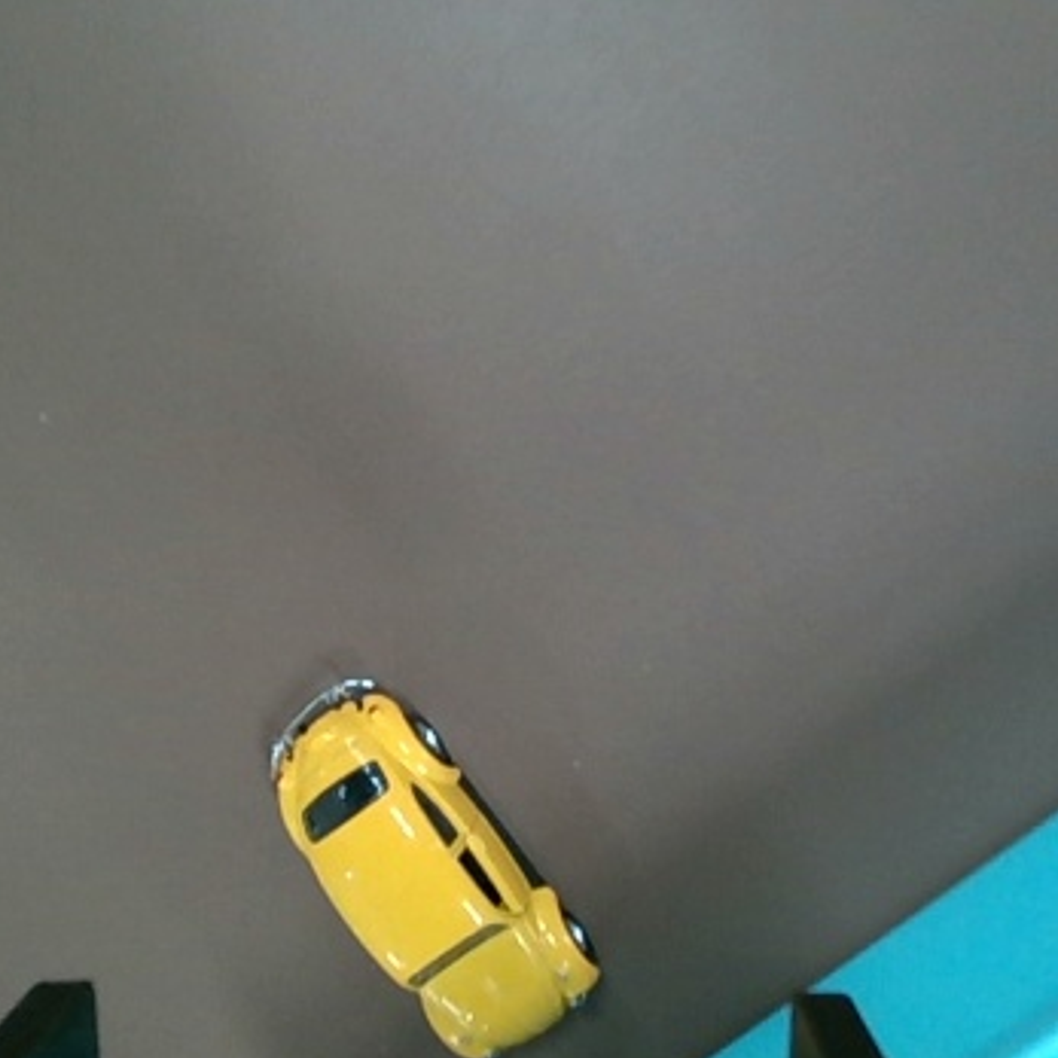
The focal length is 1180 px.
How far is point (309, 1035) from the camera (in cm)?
34.5
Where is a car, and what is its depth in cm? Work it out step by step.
Location: (437, 876)
Edges: (302, 712), (544, 1033)
Apparent size = √((544 - 302)² + (1033 - 712)²) = 402 px
True size ≈ 11.1 cm
Depth = focal length × true size / apparent size = 1180 × 11.1 / 402 = 32.6 cm
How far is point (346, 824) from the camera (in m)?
0.307
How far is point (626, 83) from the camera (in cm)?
30.9
